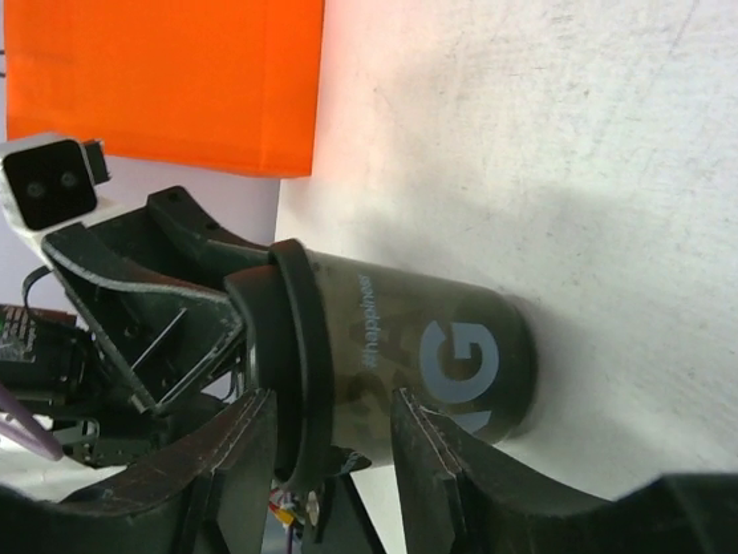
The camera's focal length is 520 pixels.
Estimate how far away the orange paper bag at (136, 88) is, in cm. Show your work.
Actual size ≈ 26.7 cm
Opposite edges: (8, 88), (316, 88)
Apparent size = 316 - 8 = 308 px
Distance from the camera = focal length × actual size / apparent size = 520 × 26.7 / 308 = 45.1 cm
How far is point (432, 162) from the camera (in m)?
0.285
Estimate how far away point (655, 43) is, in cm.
15.4
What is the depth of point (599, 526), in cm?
4.1
